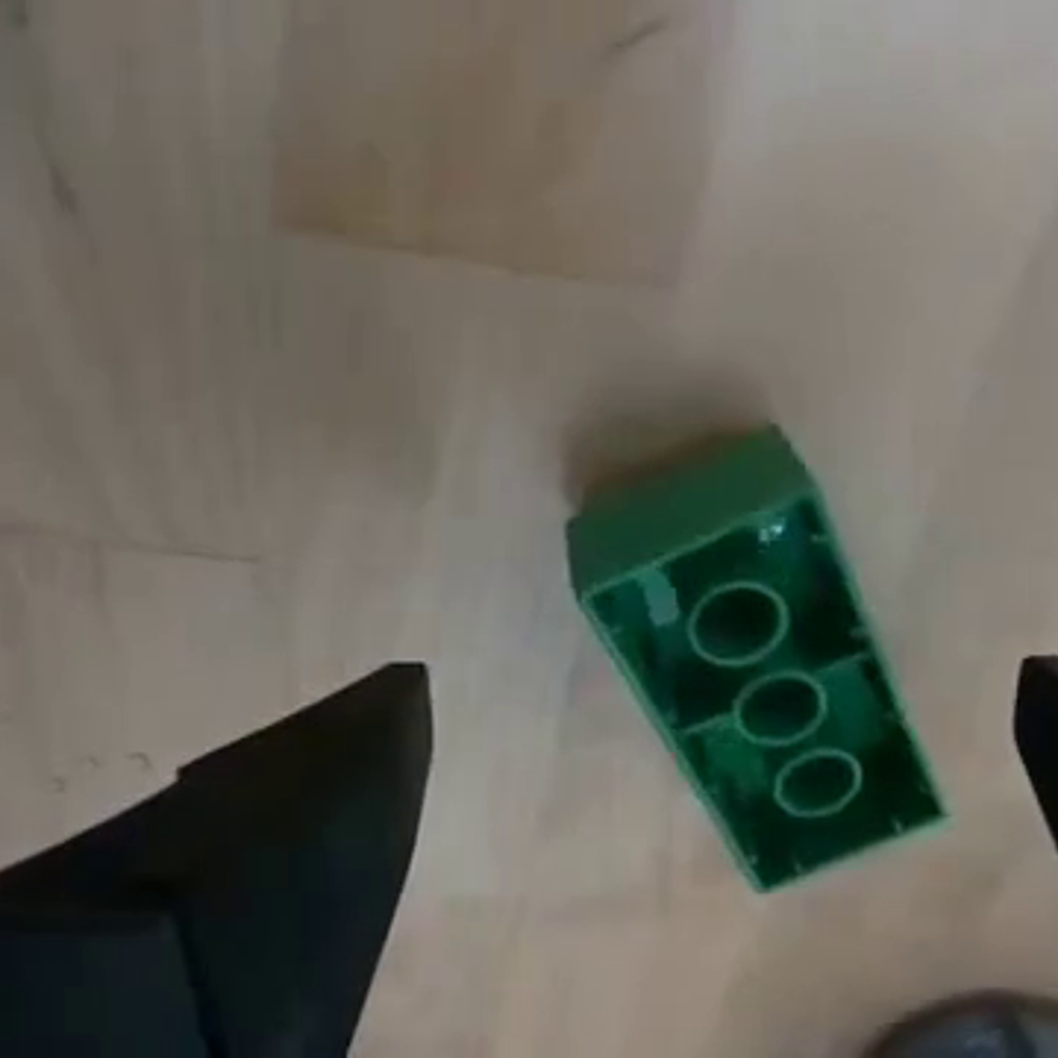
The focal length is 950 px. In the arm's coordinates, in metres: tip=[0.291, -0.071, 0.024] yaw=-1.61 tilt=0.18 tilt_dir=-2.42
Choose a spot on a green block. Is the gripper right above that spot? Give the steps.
Green block: pixel (759, 659)
Where the gripper would land: (706, 636)
Offset right in the picture ≈ 0.007 m
Offset up in the picture ≈ -0.004 m
Picture right, in the arm's axes = (cos(yaw), sin(yaw)) = (cos(-1.61), sin(-1.61)) = (-0.039, -0.999)
Picture up, in the arm's axes = (-sin(yaw), cos(yaw)) = (0.999, -0.039)
Move = offset right * picture right + offset up * picture up = 0.007 * (-0.039, -0.999) + (-0.004) * (0.999, -0.039) = (-0.004, -0.007) m
Goal = tip + move = (0.291, -0.071) + (-0.004, -0.007) = (0.287, -0.078) m
Length of the move = sqrt((-0.004)^2 + (-0.007)^2) = 0.008 m
Lined up (within 0.02 m)? 0.008 < 0.02, so yes
